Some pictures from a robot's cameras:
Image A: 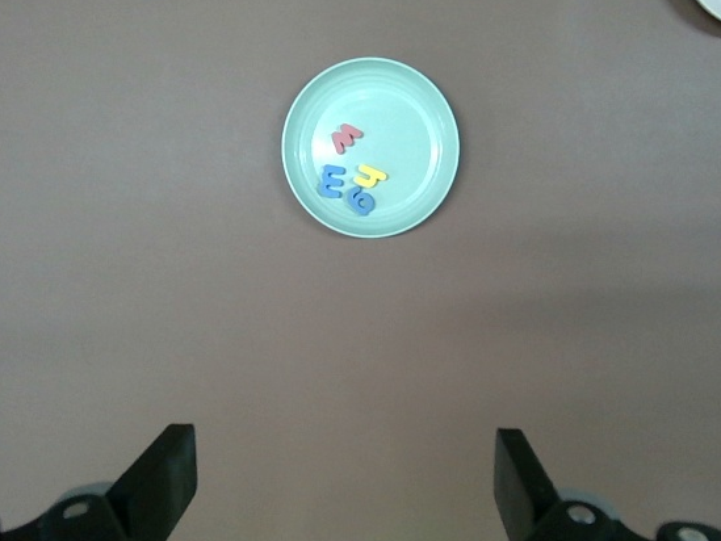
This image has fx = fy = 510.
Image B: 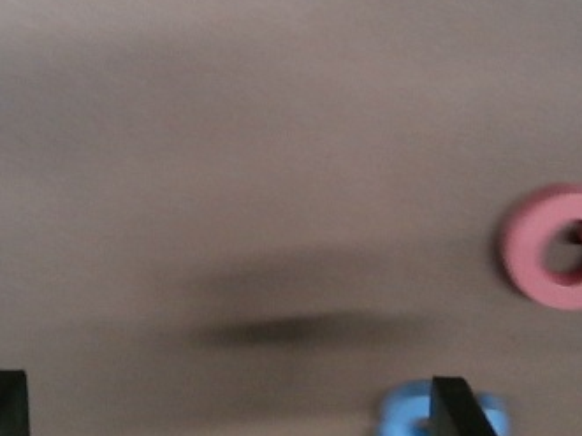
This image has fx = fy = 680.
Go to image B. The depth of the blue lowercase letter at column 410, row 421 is 201 millimeters.
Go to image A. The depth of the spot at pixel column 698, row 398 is 631 millimeters.
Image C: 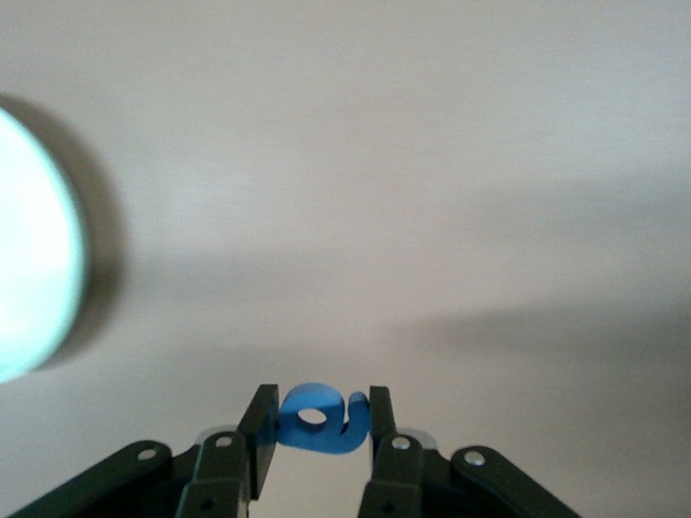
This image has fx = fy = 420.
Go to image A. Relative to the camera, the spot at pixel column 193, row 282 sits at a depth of 633 millimeters.
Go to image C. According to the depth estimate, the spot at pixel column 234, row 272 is 274 millimeters from the camera.
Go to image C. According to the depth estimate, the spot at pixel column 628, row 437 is 258 millimeters from the camera.
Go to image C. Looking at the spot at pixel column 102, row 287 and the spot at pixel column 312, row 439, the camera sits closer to the spot at pixel column 312, row 439.
